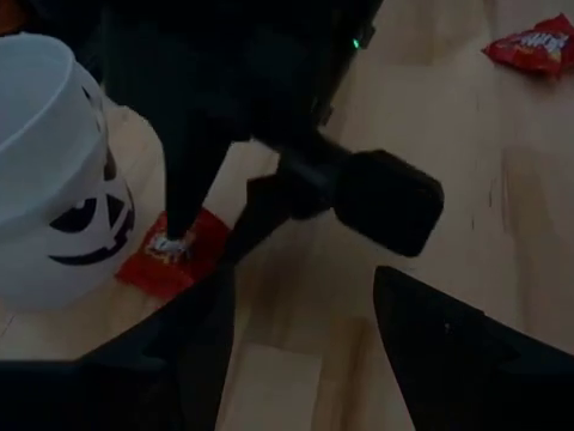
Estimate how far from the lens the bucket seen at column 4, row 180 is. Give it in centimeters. 16.3 centimeters
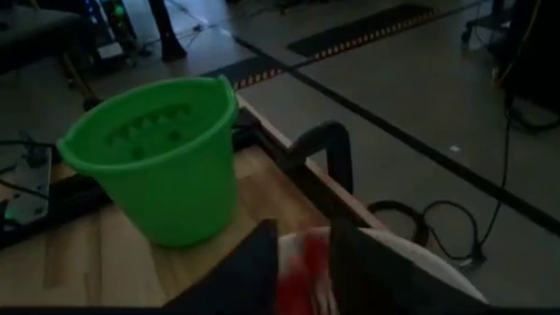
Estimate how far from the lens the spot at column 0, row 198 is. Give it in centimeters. 45.9 centimeters
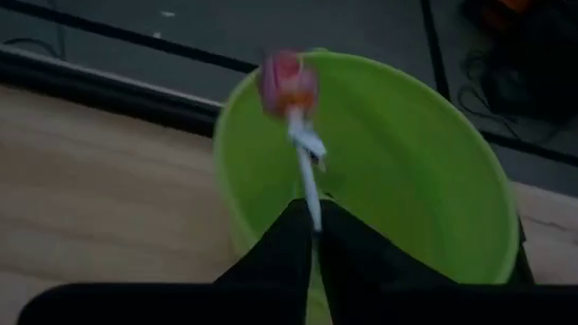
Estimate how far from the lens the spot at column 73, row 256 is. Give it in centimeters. 21.3 centimeters
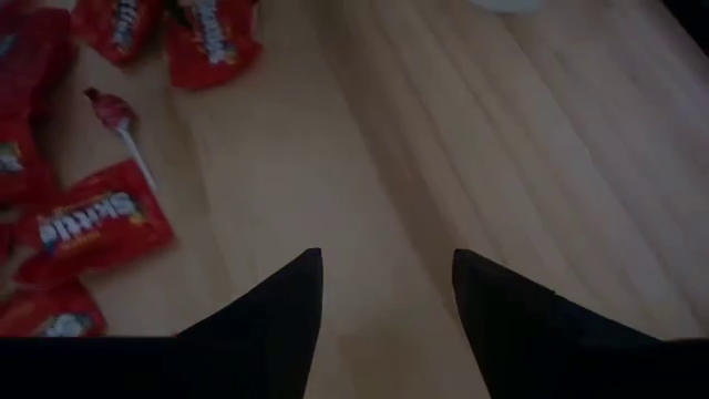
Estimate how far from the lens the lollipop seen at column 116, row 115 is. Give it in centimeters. 24.0 centimeters
